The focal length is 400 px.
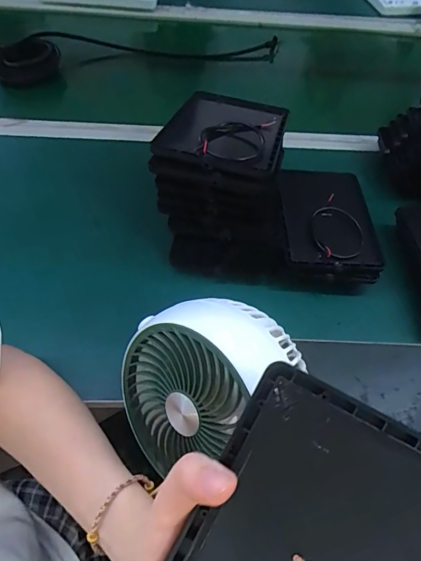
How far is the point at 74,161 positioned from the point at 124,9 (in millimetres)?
481

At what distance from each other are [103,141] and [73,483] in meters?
0.501

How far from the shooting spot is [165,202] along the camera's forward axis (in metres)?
0.417

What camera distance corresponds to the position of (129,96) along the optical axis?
0.916 meters

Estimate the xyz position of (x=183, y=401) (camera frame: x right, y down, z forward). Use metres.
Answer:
(-0.019, 0.084, 0.279)

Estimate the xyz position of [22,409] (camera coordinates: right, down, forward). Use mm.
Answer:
(-136, 93, 291)

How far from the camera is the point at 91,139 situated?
0.617 meters

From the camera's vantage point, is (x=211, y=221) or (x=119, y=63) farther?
(x=119, y=63)

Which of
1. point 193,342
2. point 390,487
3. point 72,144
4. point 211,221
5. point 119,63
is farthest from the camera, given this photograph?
point 119,63

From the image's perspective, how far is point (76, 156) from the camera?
24.91 inches

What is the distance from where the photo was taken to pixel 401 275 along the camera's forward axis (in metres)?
0.465

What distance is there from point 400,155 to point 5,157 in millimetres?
597

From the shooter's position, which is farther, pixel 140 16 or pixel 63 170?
pixel 140 16

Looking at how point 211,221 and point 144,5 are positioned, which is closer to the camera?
point 211,221

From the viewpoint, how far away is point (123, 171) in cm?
66.7

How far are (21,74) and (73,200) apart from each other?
0.248 m

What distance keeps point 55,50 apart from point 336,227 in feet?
2.030

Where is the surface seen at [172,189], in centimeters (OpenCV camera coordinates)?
(-3.9, -9.3, 40.4)

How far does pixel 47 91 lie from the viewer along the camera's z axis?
72.2cm

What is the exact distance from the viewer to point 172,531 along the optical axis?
19.5 cm

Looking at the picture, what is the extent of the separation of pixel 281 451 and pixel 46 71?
770 millimetres

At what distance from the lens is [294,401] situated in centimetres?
18.4

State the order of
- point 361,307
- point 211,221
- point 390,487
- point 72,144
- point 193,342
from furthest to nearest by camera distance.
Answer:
point 72,144 > point 361,307 > point 211,221 > point 193,342 > point 390,487
